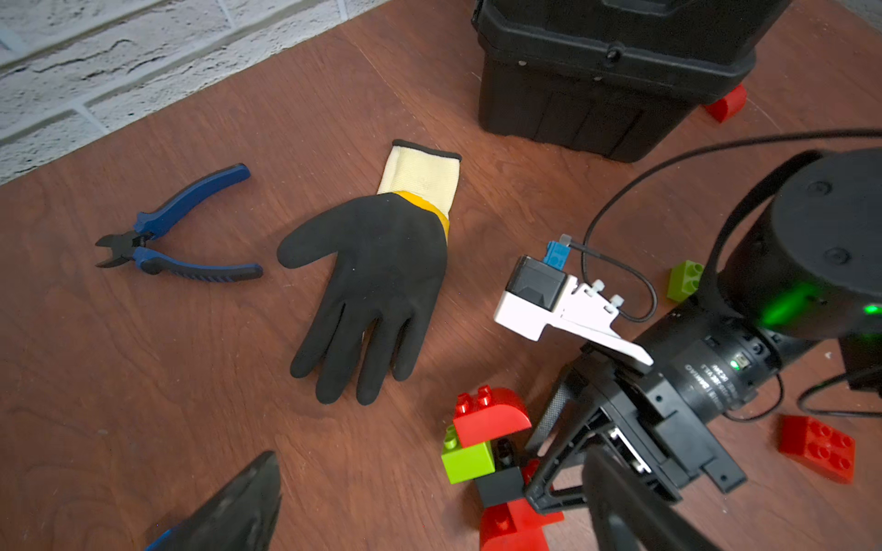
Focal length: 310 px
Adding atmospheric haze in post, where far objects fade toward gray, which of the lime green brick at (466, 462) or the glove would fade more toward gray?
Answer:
the glove
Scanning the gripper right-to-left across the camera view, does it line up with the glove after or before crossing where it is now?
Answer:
after
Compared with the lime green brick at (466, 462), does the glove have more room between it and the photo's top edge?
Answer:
no
